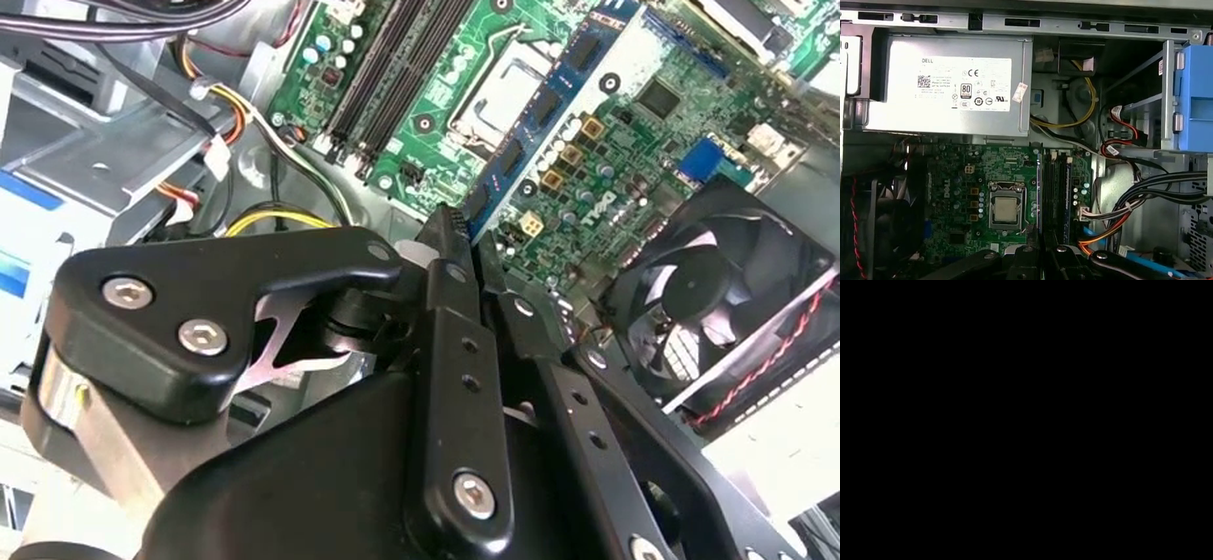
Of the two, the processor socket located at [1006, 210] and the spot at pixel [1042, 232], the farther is the processor socket located at [1006, 210].
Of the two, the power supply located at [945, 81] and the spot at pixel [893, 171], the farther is the spot at pixel [893, 171].
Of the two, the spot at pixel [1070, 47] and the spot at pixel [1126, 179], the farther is the spot at pixel [1126, 179].
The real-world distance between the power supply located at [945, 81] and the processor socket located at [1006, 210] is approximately 19.9 cm.
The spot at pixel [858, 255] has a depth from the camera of 17.5 cm.
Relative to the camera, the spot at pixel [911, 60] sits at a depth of 18.3 cm.
